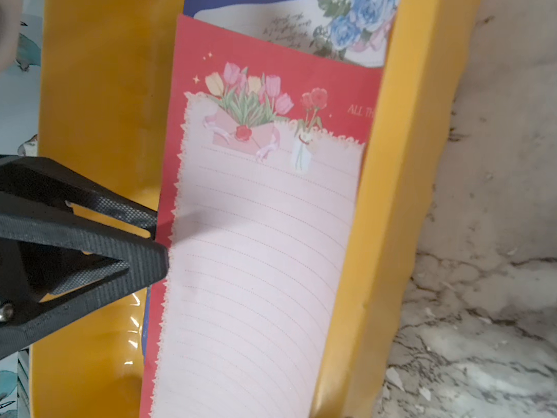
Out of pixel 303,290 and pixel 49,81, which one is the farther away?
pixel 49,81
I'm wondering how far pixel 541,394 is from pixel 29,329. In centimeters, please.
about 18.4 centimeters
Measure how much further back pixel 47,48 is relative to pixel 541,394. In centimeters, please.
about 12.2 centimeters
